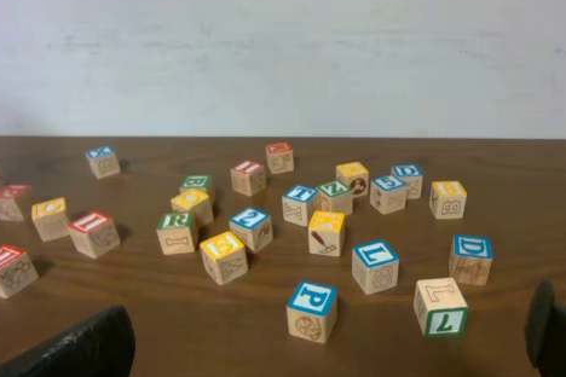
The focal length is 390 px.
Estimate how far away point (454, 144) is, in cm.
59.8
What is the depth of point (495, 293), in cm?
33.5
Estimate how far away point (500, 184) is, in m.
0.49
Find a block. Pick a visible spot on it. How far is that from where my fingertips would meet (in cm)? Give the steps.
Where the fingertips would meet: pixel (326, 343), depth ≈ 9.5 cm
Block: pixel (311, 309), depth ≈ 28.0 cm
Ahead = object depth - fingertip depth = 28.0 - 9.5 = 18.5 cm
Right of the fingertips ≈ -1.1 cm
Down from the fingertips ≈ 4.4 cm
Total distance = √(ahead² + right² + down²) = √(18.5² + (-1.1)² + 4.4²) = 19.0 cm
